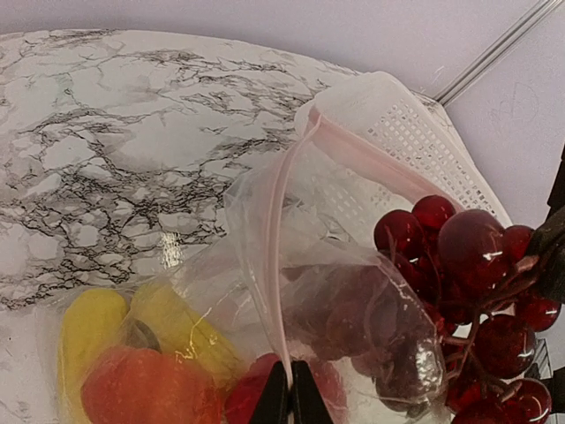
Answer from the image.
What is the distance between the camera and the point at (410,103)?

roughly 16.2 inches

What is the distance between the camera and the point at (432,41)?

roughly 21.7 inches

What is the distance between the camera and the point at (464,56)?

roughly 23.9 inches

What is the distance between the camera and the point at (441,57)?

roughly 23.8 inches

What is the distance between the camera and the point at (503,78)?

roughly 23.3 inches

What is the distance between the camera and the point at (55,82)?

roughly 10.4 inches

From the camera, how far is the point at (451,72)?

roughly 26.1 inches

